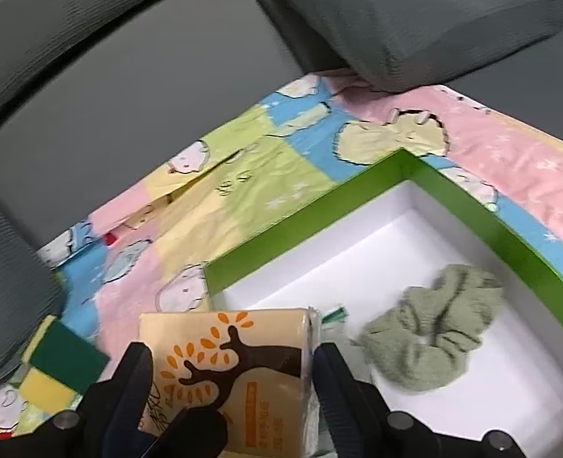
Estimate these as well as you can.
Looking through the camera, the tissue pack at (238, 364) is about 4.3 inches away.
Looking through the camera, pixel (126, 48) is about 19.9 inches away.
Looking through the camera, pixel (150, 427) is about 4.4 inches away.
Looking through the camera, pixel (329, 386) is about 3.7 inches away.
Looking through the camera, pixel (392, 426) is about 2.8 inches away.
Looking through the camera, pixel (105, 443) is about 2.5 inches away.
